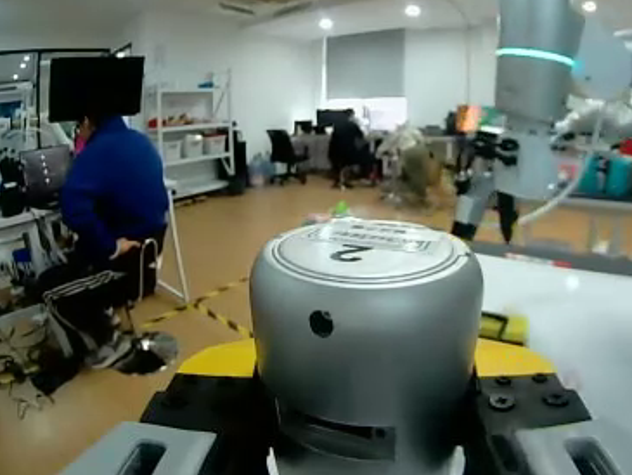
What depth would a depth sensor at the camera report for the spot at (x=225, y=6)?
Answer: 406 cm
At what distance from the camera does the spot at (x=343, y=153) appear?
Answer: 510 cm
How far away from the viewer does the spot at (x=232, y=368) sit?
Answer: 10 cm
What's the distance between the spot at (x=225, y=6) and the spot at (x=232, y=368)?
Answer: 514 cm
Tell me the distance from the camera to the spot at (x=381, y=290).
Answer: 7 cm
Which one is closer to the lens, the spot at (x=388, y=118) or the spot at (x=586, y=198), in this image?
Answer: the spot at (x=586, y=198)
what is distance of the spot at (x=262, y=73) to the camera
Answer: 516 cm
